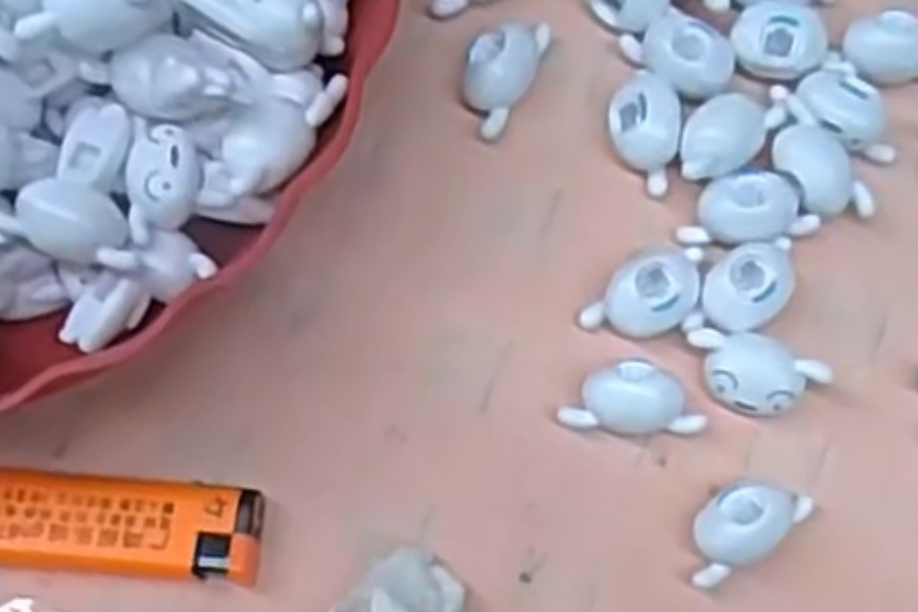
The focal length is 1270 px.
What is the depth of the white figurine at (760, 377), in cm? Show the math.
Endpoints: (694, 328), (820, 386)
Actual span ≈ 3.4 cm
Apparent span = sqrt((820 - 694)^2 + (386 - 328)^2) = 139 px
Distance from the camera = focal length * actual span / apparent span = 1270 * 3.4 / 139 = 31.1 cm
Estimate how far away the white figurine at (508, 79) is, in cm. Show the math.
Endpoints: (539, 23), (481, 140)
Actual span ≈ 3.3 cm
Apparent span = sqrt((539 - 481)^2 + (140 - 23)^2) = 131 px
Distance from the camera = focal length * actual span / apparent span = 1270 * 3.3 / 131 = 32.0 cm
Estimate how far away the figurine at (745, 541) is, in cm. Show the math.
Endpoints: (694, 586), (808, 495)
Actual span ≈ 3.4 cm
Apparent span = sqrt((808 - 694)^2 + (586 - 495)^2) = 146 px
Distance from the camera = focal length * actual span / apparent span = 1270 * 3.4 / 146 = 29.6 cm
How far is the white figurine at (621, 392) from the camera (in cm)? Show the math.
Endpoints: (556, 418), (706, 418)
Actual span ≈ 3.7 cm
Apparent span = 706 - 556 = 150 px
Distance from the camera = focal length * actual span / apparent span = 1270 * 3.7 / 150 = 31.3 cm
